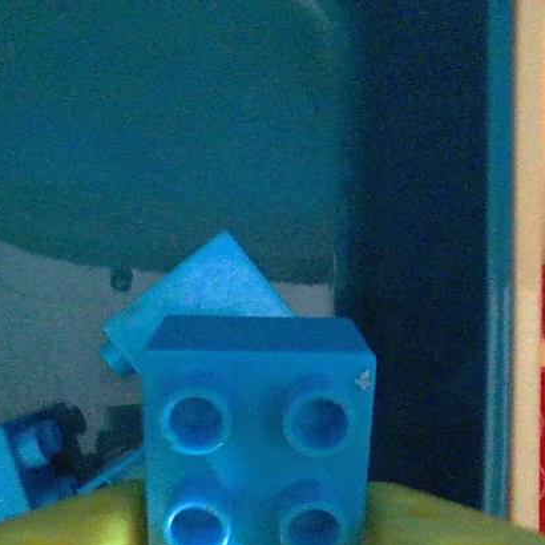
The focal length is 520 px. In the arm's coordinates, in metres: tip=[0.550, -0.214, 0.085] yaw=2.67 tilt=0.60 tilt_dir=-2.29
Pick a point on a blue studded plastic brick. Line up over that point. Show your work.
Blue studded plastic brick: at (251, 452)
Going straight down, the gripper lands at: (255, 508)
Offset right in the image ≈ -0.004 m
Offset up in the image ≈ 0.014 m
Image right, in the arm's axes = (cos(yaw), sin(yaw)) = (cos(2.67), sin(2.67)) = (-0.891, 0.454)
Image up, in the arm's axes = (-sin(yaw), cos(yaw)) = (-0.454, -0.891)
Move = offset right · image right + offset up · image up = -0.004 · (-0.891, 0.454) + 0.014 · (-0.454, -0.891) = (-0.003, -0.014) m
New position = tip + move = (0.550, -0.214) + (-0.003, -0.014) = (0.547, -0.228) m
Length of the move = √((-0.003)² + (-0.014)²) = 0.014 m
Lined up before moving (within 0.02 m)? 0.014 < 0.02, so yes
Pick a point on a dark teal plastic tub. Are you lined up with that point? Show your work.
Dark teal plastic tub: at (129, 120)
Going straight down, the gripper lands at: (255, 508)
Offset right in the image ≈ -0.030 m
Offset up in the image ≈ 0.103 m
Image right, in the arm's axes = (cos(yaw), sin(yaw)) = (cos(2.67), sin(2.67)) = (-0.891, 0.454)
Image up, in the arm's axes = (-sin(yaw), cos(yaw)) = (-0.454, -0.891)
Move = offset right · image right + offset up · image up = -0.030 · (-0.891, 0.454) + 0.103 · (-0.454, -0.891) = (-0.020, -0.105) m
New position = tip + move = (0.550, -0.214) + (-0.020, -0.105) = (0.530, -0.319) m
Length of the move = √((-0.020)² + (-0.105)²) = 0.107 m
Lined up (within 0.02 m)? 0.107 ≥ 0.02, so no
